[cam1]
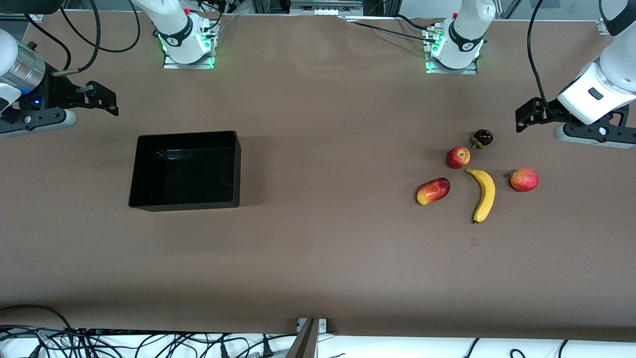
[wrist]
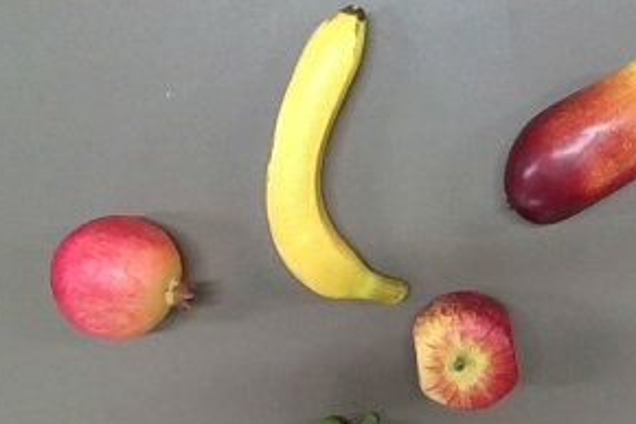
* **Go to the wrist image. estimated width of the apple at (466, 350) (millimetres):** 61
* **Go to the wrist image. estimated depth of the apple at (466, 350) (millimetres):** 507
